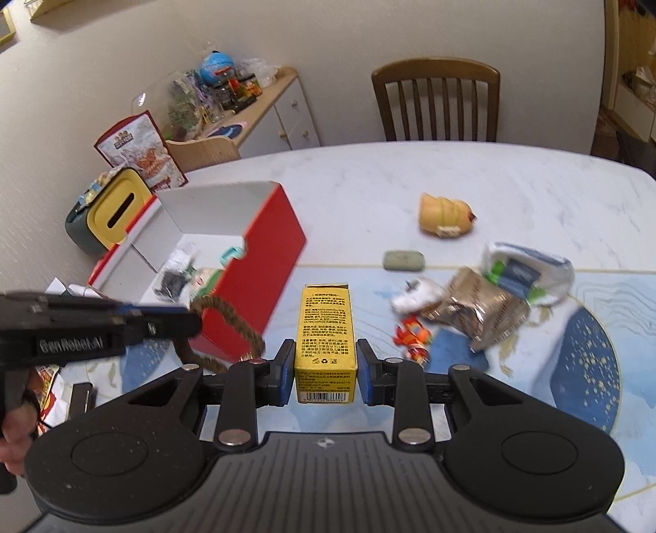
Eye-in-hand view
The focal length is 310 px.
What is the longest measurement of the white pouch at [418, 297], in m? It measures roughly 0.053 m.
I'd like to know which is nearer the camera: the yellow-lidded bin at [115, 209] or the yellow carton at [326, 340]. The yellow carton is in front.
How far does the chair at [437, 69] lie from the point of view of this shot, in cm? The camera is 77.1 cm from the chair at [437, 69].
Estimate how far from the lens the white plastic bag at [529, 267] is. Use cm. I'd estimate 26.3 cm.
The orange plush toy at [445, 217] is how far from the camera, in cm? Looks like 34.0 cm.
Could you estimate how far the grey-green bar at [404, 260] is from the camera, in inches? The depth is 13.6 in.
